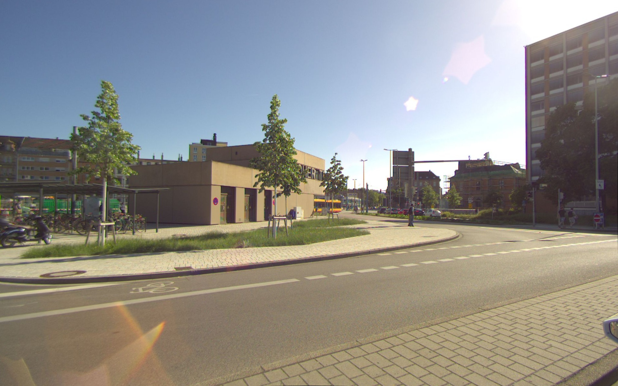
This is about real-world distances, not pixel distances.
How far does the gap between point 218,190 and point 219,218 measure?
81.3 inches

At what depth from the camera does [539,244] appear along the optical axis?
11661 mm

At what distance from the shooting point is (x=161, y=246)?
10918mm

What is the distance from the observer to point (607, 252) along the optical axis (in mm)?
9413

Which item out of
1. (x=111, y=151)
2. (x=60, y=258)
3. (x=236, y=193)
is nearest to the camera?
(x=60, y=258)

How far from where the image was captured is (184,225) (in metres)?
21.3

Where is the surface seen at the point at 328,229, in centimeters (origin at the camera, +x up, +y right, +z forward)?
(-178, 94, 1714)

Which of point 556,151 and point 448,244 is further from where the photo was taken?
point 556,151

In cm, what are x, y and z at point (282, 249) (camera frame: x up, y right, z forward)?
(-164, -90, 994)

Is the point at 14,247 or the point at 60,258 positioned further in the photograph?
the point at 14,247

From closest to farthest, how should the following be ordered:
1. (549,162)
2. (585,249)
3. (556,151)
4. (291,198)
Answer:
(585,249) < (291,198) < (556,151) < (549,162)

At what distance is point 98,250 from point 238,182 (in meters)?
16.2

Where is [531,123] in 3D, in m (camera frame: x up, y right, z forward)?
(15.87, 50.51, 72.61)

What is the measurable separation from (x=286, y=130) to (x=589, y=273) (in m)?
11.1

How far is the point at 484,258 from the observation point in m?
8.55

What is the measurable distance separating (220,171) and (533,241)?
19893 millimetres

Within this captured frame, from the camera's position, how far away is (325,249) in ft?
32.4

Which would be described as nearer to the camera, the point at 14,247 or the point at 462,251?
the point at 462,251

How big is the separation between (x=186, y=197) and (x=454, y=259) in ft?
67.5

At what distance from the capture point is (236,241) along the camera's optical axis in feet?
40.2

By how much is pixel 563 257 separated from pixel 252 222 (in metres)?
19.2

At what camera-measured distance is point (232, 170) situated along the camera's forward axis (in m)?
25.6

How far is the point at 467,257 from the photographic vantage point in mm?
8608
